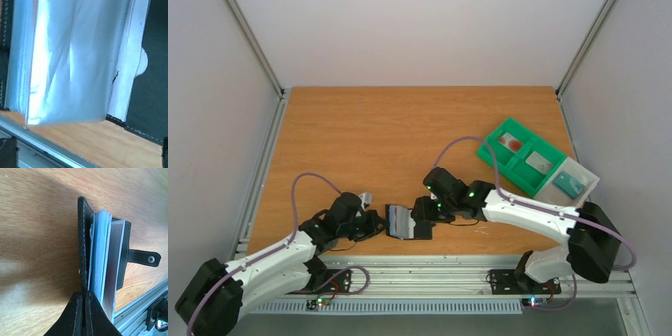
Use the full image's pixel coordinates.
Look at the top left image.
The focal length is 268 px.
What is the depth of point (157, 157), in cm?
8.3
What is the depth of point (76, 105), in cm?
17.9
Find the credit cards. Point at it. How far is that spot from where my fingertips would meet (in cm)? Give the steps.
Where the fingertips would meet: at (89, 152), depth ≈ 9.5 cm
Credit cards: at (77, 53), depth ≈ 16.8 cm
Forward = object depth - fingertip depth = 16.8 - 9.5 = 7.3 cm
Right of the fingertips ≈ -0.7 cm
Down from the fingertips ≈ -3.7 cm
Total distance = sqrt(forward^2 + right^2 + down^2) = sqrt(7.3^2 + (-0.7)^2 + (-3.7)^2) = 8.2 cm
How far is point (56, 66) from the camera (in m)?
0.165
